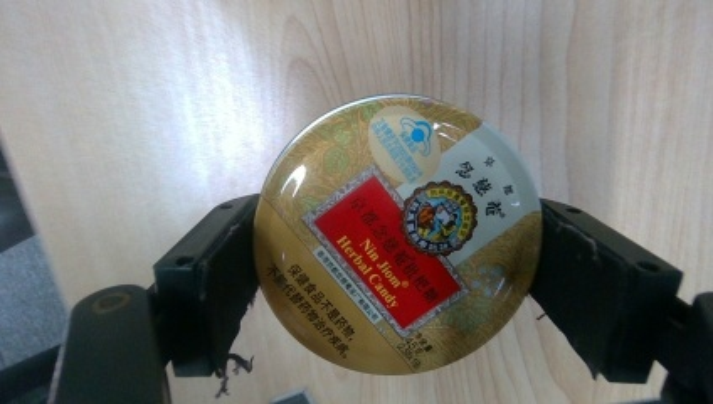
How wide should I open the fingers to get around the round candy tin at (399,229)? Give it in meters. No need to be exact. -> 0.07 m
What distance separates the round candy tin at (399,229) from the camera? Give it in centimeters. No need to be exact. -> 8 cm
